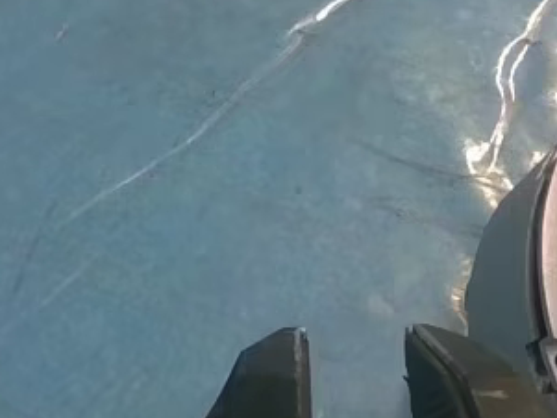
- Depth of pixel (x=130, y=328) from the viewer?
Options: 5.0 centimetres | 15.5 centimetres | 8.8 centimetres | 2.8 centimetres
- 15.5 centimetres
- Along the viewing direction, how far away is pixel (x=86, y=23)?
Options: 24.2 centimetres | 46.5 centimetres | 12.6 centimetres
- 24.2 centimetres
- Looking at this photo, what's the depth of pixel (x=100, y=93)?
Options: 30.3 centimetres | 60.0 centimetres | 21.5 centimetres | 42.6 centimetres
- 21.5 centimetres
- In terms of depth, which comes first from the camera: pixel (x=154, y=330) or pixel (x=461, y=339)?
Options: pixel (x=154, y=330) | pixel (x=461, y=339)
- pixel (x=461, y=339)
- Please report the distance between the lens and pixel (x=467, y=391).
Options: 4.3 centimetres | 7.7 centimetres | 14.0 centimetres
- 7.7 centimetres
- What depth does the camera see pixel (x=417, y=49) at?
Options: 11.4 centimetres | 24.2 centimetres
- 24.2 centimetres
